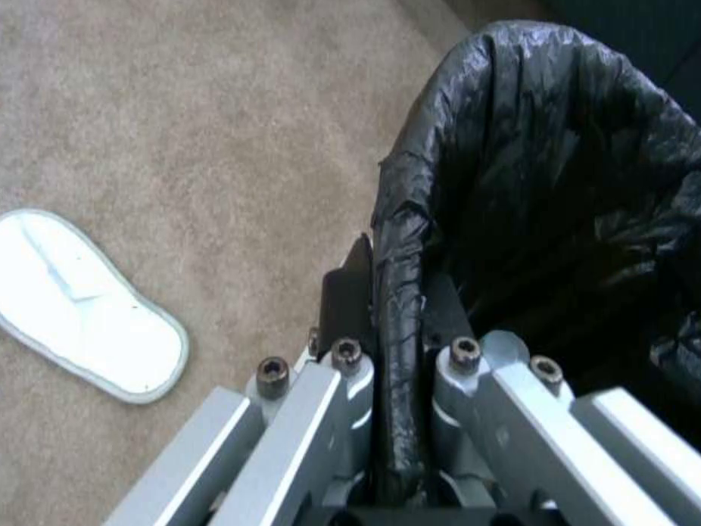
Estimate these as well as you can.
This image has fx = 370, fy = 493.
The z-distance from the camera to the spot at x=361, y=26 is 0.780 meters.
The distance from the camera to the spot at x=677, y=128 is 0.147 meters.
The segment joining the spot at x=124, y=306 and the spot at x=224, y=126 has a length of 0.268 meters.
